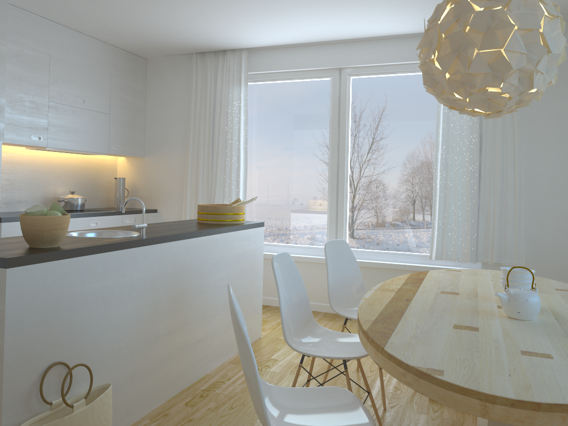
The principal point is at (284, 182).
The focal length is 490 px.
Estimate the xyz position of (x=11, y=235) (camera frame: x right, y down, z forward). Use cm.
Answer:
(-216, 42, 390)

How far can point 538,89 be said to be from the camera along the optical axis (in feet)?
6.94

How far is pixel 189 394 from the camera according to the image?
291 centimetres

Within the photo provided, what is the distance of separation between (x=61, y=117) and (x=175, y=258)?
8.19 ft

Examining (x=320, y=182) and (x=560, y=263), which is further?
(x=320, y=182)

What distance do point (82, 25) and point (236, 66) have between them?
5.10ft

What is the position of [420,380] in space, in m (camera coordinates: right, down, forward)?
(0.39, 0.57, 1.40)

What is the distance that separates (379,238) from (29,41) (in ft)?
12.0

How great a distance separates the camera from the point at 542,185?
424cm

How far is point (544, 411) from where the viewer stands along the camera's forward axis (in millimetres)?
1209

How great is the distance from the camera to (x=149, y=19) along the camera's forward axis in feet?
14.3

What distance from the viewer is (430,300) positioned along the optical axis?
7.53ft

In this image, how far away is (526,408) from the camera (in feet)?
4.00

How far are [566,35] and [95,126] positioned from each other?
4464mm

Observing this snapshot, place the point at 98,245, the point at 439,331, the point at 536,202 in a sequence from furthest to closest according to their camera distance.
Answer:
the point at 536,202 > the point at 98,245 > the point at 439,331

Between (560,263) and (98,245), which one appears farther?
(560,263)

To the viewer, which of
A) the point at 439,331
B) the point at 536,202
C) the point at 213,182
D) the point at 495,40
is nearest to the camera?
the point at 439,331

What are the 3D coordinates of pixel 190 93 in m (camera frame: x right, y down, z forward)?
(-1.04, -0.99, 5.47)

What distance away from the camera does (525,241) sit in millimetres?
4279

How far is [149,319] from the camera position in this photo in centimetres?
264

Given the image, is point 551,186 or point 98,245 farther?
point 551,186

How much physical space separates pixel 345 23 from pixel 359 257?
222 centimetres

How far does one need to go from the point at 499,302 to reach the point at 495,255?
6.88 ft
